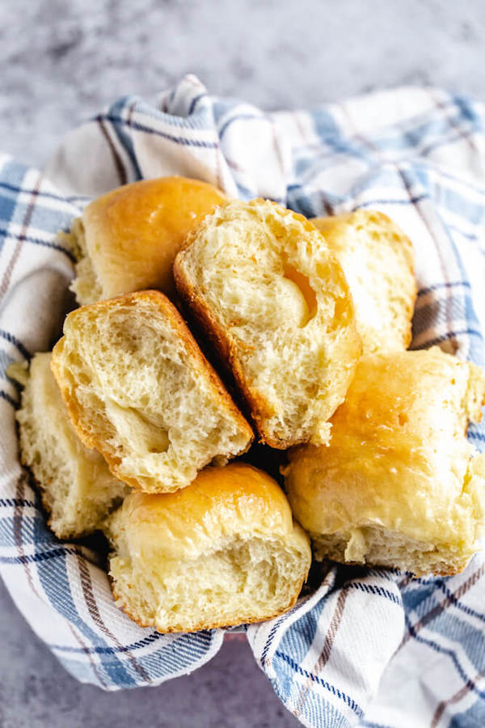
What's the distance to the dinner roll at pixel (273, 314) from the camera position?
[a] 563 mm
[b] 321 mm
b
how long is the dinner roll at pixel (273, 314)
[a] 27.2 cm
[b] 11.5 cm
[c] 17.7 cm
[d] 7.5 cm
d
